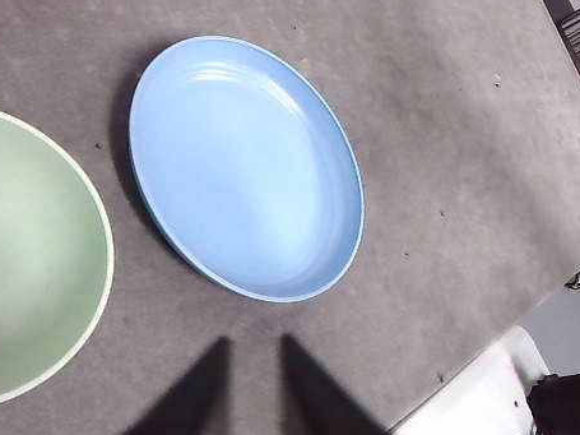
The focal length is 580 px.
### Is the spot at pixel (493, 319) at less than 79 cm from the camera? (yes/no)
Yes.

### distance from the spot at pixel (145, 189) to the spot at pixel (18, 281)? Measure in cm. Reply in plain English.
The 3D distance between the spot at pixel (145, 189) and the spot at pixel (18, 281) comes to 8.8 cm.

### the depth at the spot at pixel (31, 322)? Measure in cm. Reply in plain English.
The camera is separated from the spot at pixel (31, 322) by 28.5 cm.

